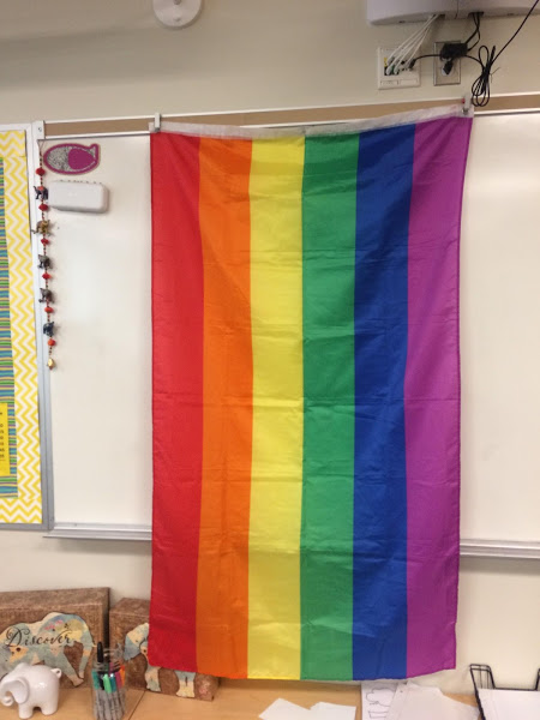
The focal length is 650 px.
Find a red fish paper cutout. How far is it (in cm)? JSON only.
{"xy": [72, 159], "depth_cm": 177.0}
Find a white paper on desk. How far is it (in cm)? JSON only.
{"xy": [333, 712], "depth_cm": 166.6}
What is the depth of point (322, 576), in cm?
168.9
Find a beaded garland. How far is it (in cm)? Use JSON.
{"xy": [46, 261], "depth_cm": 177.5}
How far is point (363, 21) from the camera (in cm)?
168.9
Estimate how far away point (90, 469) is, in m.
1.809
